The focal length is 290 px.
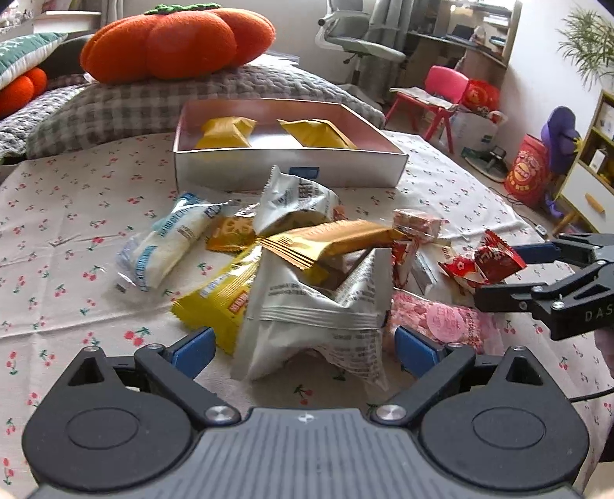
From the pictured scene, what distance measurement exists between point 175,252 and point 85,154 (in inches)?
11.47

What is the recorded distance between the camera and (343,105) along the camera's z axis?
0.439 metres

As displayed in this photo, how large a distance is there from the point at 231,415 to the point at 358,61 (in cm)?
219.6

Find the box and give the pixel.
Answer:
(288, 168)

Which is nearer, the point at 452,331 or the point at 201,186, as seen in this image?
the point at 452,331

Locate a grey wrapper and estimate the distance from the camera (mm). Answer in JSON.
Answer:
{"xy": [319, 320], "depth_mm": 132}

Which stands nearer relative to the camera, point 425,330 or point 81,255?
point 425,330

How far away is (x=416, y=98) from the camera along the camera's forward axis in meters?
1.340

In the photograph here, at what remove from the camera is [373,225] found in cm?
18.7

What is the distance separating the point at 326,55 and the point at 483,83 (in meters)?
1.320

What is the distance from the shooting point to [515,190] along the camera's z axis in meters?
1.258

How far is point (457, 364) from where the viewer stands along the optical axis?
77 mm

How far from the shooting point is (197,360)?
11.4cm

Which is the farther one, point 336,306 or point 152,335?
point 152,335

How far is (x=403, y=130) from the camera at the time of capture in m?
1.653

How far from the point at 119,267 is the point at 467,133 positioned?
1.825 metres

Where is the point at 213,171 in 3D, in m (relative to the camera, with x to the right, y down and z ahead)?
(-0.087, -0.074, 0.256)

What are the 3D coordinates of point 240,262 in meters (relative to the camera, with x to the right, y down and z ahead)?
(-0.043, 0.009, 0.184)

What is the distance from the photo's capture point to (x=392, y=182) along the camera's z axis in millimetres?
333
